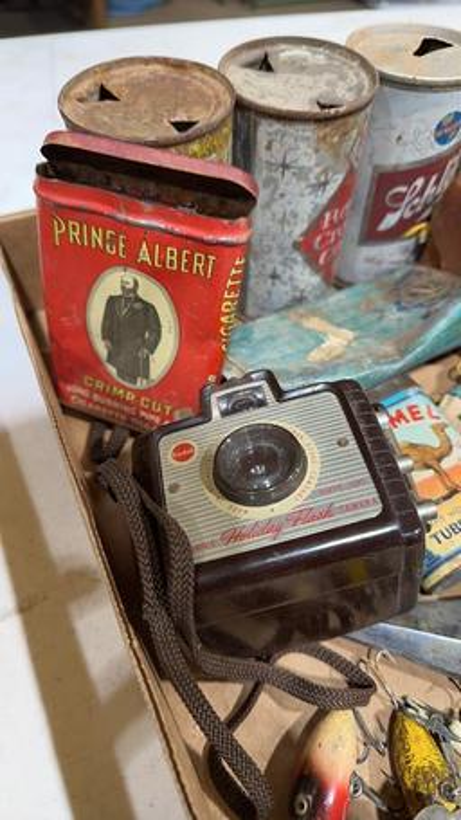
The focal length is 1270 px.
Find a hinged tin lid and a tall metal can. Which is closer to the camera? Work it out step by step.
Hinged tin lid: at (148, 173), depth ≈ 46.8 cm
Tall metal can: at (296, 157), depth ≈ 52.4 cm
Comparison: 46.8 < 52.4
Closer to the camera: hinged tin lid
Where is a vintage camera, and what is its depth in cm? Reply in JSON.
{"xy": [289, 512], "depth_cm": 44.0}
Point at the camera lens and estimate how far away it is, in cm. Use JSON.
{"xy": [260, 465], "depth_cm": 44.9}
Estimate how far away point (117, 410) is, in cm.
54.4
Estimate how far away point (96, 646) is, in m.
0.47
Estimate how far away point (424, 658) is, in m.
0.48
